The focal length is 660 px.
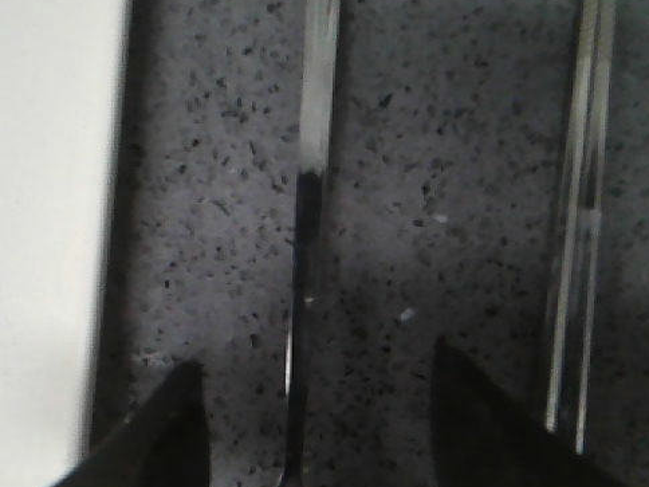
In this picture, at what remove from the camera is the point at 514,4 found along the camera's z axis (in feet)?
0.525

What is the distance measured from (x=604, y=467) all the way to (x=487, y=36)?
0.344 feet

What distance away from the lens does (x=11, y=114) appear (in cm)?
15.8

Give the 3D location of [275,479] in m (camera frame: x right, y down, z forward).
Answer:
(-0.012, 0.056, 0.158)

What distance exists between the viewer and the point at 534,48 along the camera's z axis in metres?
0.160

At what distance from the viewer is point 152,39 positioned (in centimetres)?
15.9

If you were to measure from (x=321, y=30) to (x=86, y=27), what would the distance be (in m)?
0.057

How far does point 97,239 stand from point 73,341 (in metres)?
0.024

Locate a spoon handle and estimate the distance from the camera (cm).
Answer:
(314, 185), 15.8 cm

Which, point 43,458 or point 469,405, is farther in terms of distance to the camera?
point 43,458

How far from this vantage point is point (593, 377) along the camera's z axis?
159mm

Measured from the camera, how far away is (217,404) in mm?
158

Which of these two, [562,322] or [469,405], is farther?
[562,322]

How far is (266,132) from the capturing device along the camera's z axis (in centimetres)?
15.9

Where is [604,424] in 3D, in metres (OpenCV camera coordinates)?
(0.065, 0.042, 0.159)

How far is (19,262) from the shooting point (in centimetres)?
15.7

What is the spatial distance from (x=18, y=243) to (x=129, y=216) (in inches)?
1.06
